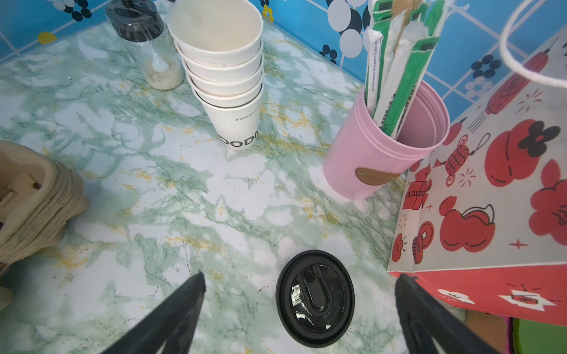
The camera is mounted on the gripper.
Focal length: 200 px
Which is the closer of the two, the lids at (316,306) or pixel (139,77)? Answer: The lids at (316,306)
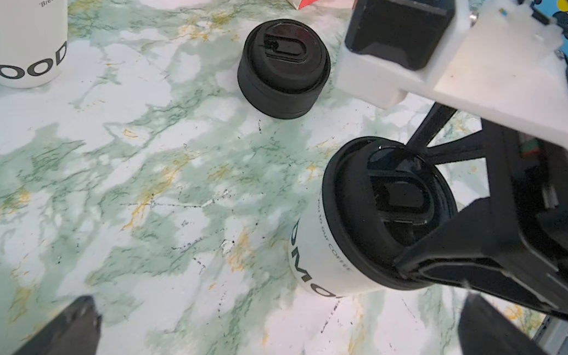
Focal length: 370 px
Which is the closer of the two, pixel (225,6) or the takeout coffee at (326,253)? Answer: The takeout coffee at (326,253)
